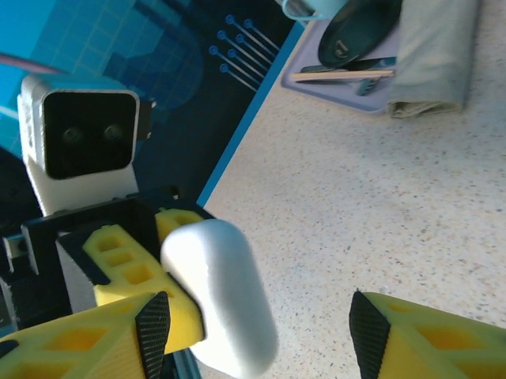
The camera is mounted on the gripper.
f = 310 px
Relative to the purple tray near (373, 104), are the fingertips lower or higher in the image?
Lower.
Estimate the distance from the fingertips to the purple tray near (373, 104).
About 38.6 centimetres.
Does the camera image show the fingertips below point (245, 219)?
Yes.
